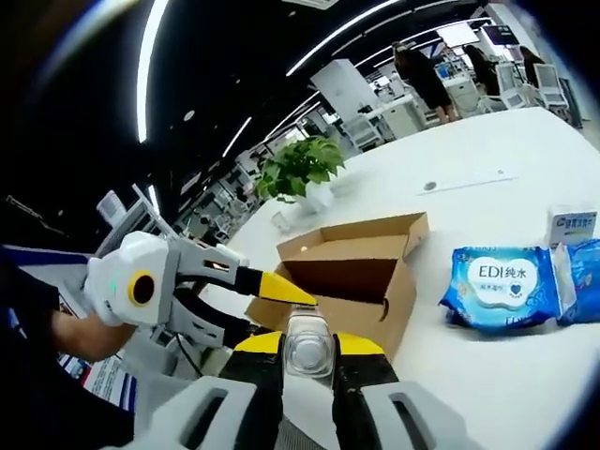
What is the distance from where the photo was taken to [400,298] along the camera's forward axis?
22.9 cm

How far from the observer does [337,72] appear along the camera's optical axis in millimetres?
3879

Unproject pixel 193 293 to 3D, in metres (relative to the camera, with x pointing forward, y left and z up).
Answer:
(0.170, 0.115, -0.053)

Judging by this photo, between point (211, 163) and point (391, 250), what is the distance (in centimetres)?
619.7

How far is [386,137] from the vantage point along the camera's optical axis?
2.929m

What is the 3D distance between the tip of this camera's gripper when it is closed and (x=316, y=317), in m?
0.007

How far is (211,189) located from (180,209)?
3.859ft

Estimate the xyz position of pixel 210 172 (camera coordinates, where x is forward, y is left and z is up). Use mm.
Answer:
(5420, 3083, 2175)

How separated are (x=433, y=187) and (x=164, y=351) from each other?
2.115m

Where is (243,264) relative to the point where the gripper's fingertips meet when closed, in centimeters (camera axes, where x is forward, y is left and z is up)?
(3.3, 6.6, 3.5)

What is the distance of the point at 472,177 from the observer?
0.349m

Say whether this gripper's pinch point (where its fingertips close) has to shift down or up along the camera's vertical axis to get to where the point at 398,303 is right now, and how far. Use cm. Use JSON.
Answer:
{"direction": "down", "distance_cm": 2.4}

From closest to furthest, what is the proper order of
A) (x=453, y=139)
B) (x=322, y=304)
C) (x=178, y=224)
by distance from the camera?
1. (x=322, y=304)
2. (x=453, y=139)
3. (x=178, y=224)

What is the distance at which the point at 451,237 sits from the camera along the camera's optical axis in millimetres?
301

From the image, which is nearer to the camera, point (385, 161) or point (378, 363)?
point (378, 363)

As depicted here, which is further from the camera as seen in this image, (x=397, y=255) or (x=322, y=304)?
(x=322, y=304)

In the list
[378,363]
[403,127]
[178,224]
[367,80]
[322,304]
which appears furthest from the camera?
[178,224]

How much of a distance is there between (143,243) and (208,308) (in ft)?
0.284

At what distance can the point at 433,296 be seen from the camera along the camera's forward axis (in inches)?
9.92

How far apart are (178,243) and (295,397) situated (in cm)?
29.9

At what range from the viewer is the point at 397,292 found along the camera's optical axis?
0.225 meters

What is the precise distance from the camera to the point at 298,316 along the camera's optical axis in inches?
5.28

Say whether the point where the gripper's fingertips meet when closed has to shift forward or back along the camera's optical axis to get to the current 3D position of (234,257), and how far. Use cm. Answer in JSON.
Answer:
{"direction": "forward", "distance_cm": 3.3}

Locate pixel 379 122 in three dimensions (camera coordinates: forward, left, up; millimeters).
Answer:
(2810, -1213, 2044)

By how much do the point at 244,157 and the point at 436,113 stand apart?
17.543ft

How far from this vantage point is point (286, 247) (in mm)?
478

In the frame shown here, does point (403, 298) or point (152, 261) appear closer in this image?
point (152, 261)
